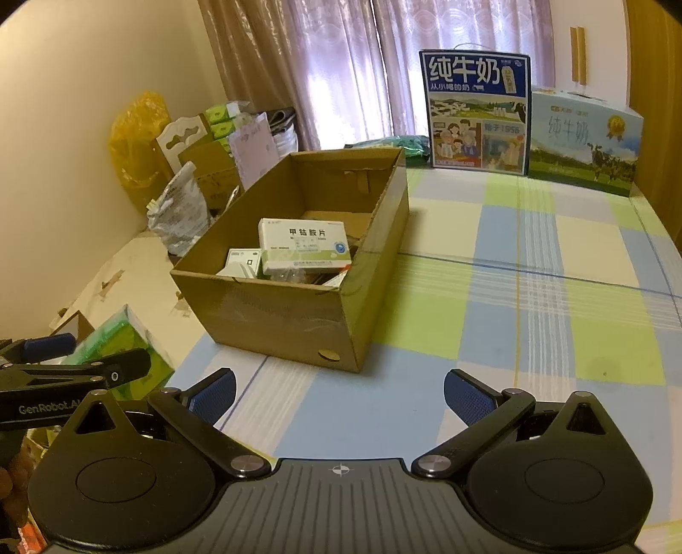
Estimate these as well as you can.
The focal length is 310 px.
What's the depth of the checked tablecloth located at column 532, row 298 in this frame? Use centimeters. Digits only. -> 37.5
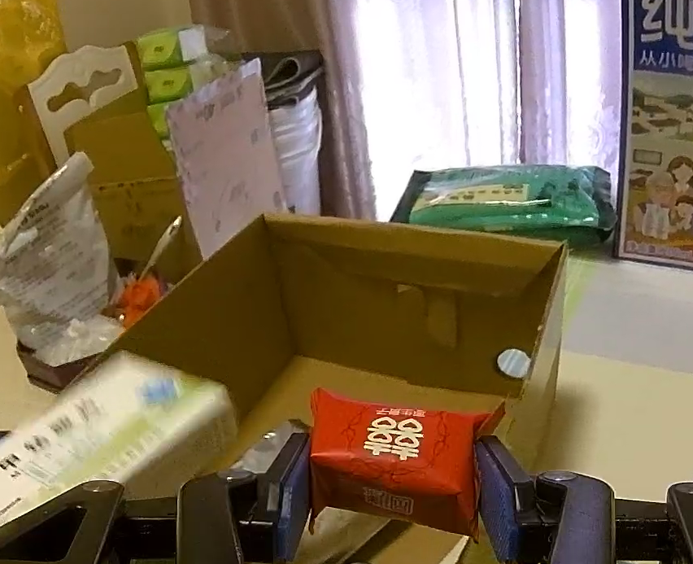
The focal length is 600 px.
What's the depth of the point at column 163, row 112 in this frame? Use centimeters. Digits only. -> 108.4
